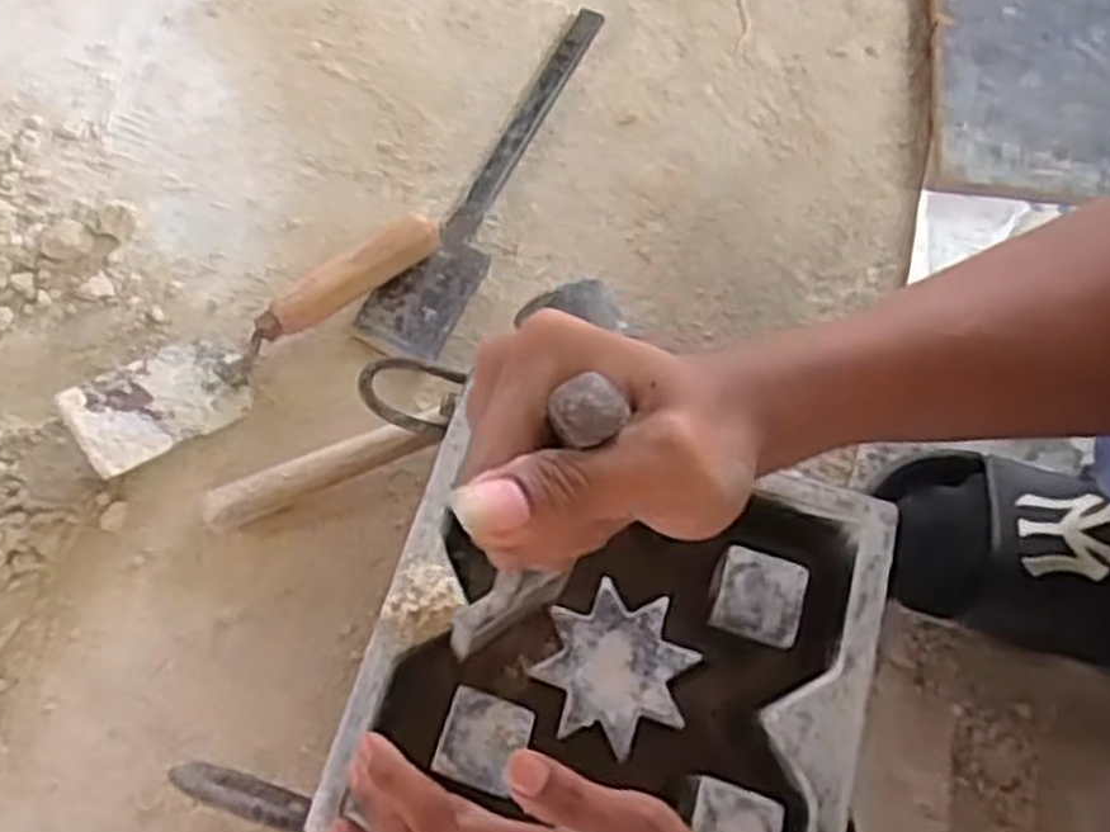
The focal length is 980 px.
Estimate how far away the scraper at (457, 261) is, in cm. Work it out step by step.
Endpoints: (603, 16), (365, 343)
True size ~ 30.1 cm
Size in pixels = sqrt((603 - 365)**2 + (343 - 16)**2) = 404 px
Depth = focal length * true size / size in pixels = 980 * 30.1 / 404 = 73.0 cm
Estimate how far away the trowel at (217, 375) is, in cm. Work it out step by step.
Endpoints: (70, 433), (438, 243)
True size ~ 28.1 cm
Size in pixels = sqrt((438 - 70)**2 + (433 - 243)**2) = 414 px
Depth = focal length * true size / size in pixels = 980 * 28.1 / 414 = 66.5 cm
